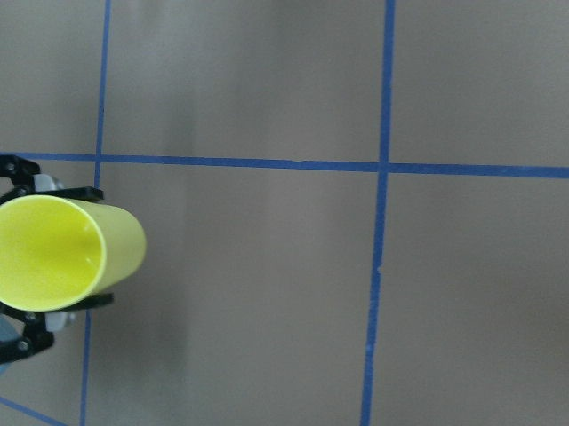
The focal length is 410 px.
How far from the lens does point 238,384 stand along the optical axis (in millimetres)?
478

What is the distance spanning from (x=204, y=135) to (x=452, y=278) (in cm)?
32.2

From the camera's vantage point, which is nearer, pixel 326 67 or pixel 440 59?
pixel 440 59

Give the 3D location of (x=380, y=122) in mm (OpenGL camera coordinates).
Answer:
(97, 90, -417)

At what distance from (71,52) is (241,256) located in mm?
408

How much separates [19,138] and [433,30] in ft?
2.031

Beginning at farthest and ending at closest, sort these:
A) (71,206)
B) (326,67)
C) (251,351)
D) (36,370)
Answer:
(36,370) → (251,351) → (326,67) → (71,206)

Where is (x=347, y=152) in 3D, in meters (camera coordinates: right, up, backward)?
(0.066, 0.062, -0.430)

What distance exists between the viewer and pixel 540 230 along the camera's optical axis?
35.9cm

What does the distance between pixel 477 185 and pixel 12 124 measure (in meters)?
0.681

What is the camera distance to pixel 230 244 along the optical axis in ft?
1.593

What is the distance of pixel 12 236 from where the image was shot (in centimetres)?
26.8

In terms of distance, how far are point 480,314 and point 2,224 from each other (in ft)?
1.268

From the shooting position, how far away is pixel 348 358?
42.5 cm

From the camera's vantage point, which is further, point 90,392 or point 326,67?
point 90,392

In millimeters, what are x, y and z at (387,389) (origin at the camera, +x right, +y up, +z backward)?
(102, -178, -409)

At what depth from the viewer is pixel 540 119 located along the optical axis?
36.0 cm

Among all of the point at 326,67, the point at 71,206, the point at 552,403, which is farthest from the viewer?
the point at 326,67

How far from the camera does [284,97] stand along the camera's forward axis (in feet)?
1.511

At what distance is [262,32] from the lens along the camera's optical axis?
47.3 centimetres

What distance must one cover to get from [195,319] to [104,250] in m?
0.272

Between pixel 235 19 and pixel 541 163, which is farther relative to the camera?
pixel 235 19

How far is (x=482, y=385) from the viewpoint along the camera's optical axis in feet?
1.230
